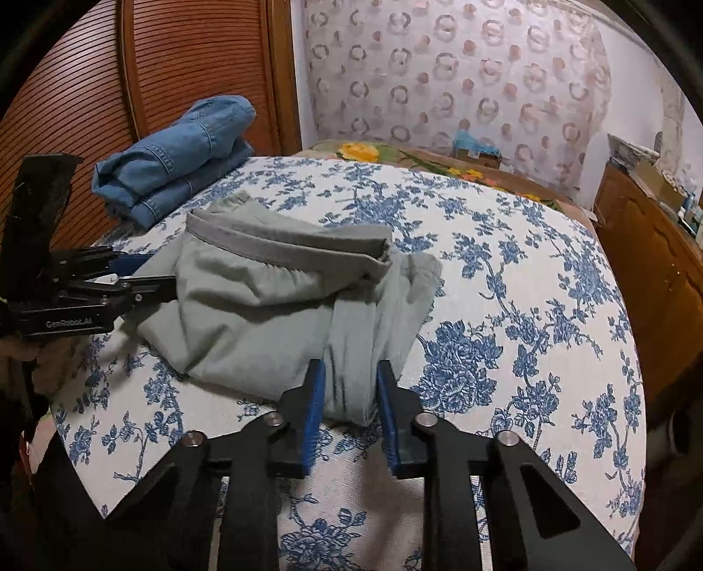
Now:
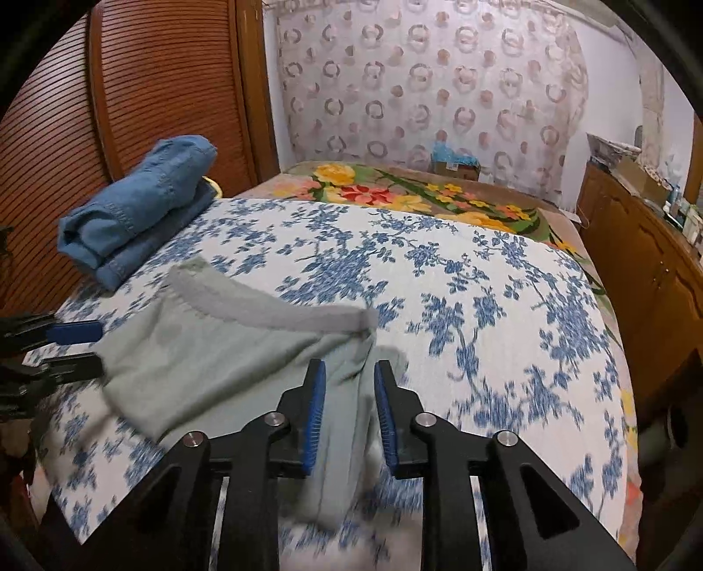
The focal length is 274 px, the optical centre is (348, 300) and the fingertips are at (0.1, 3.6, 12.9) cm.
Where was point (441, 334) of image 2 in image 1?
[472, 263]
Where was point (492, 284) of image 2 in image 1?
[515, 234]
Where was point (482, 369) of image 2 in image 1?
[509, 294]
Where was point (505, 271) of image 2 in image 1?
[525, 226]
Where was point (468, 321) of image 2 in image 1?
[495, 257]
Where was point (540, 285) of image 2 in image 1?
[557, 241]
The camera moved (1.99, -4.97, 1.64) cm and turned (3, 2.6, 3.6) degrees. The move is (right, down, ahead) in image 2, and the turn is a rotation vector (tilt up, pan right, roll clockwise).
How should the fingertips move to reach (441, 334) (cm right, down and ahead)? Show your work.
Match in image 1: (472, 263)
Lens distortion: too large to triangulate
Estimated depth ≈ 19.1 cm
Right of the camera ≈ 6.9 cm
Down from the camera ≈ 2.5 cm
Offset = (right, down, depth) - fingertips = (6.9, 2.5, 19.1) - (0.1, 3.6, 12.9) = (6.8, -1.1, 6.2) cm
Would the fingertips close on that exact spot? no
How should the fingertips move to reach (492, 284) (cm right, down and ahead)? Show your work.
Match in image 1: (515, 234)
Lens distortion: too large to triangulate
Estimated depth ≈ 22.6 cm
Right of the camera ≈ 13.3 cm
Down from the camera ≈ -1.4 cm
Offset = (right, down, depth) - fingertips = (13.3, -1.4, 22.6) - (0.1, 3.6, 12.9) = (13.2, -5.0, 9.7) cm
Would the fingertips close on that exact spot? no
